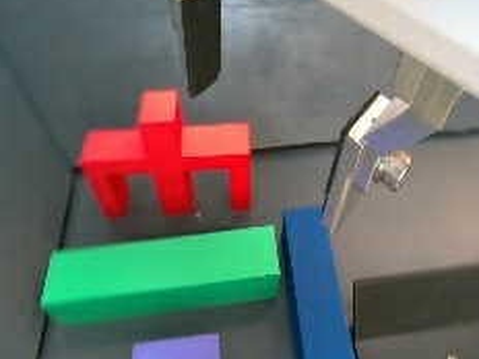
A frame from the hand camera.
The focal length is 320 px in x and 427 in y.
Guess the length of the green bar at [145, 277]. 7.8 inches
